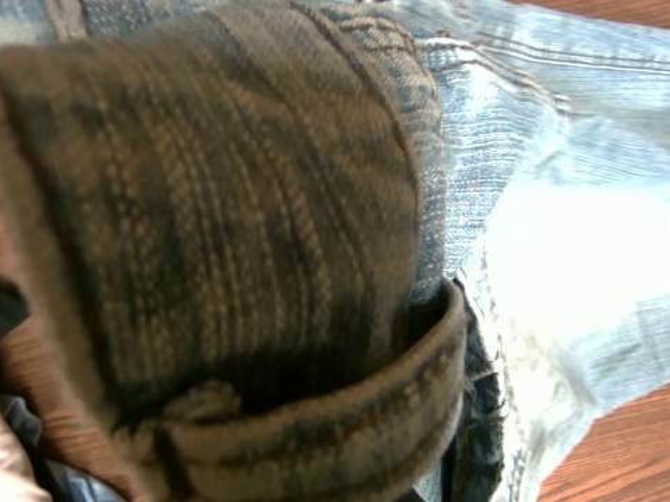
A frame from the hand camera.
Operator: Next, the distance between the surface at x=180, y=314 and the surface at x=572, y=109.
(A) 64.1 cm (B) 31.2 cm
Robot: (B) 31.2 cm
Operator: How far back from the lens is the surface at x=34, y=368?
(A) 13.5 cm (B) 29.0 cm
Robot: (B) 29.0 cm
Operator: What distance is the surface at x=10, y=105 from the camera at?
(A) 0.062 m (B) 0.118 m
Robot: (A) 0.062 m
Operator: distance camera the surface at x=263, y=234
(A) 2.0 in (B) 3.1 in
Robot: (B) 3.1 in
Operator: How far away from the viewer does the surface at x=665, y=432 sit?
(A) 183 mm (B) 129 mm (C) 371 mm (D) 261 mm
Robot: (C) 371 mm
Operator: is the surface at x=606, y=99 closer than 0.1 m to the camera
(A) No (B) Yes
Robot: (A) No
